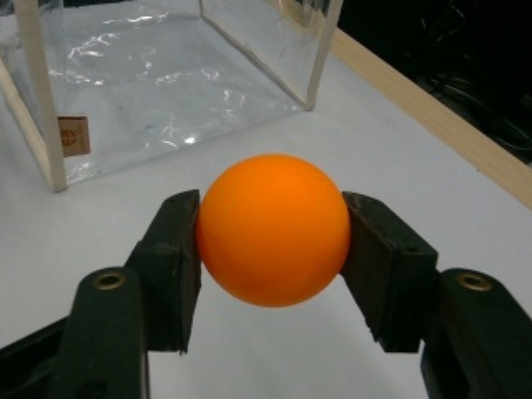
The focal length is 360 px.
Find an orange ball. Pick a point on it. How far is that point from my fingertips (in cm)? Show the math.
Where the fingertips would meet: pixel (269, 219), depth ≈ 11.2 cm
Orange ball: pixel (273, 228), depth ≈ 7.8 cm
Forward = object depth - fingertip depth = 7.8 - 11.2 = -3.4 cm
Right of the fingertips ≈ -0.2 cm
Down from the fingertips ≈ 0.0 cm
Total distance = √(forward² + right² + down²) = √((-3.4)² + (-0.2)² + 0.0²) = 3.4 cm
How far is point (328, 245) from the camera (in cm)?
8.1
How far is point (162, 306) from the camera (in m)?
0.072
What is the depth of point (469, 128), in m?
0.428
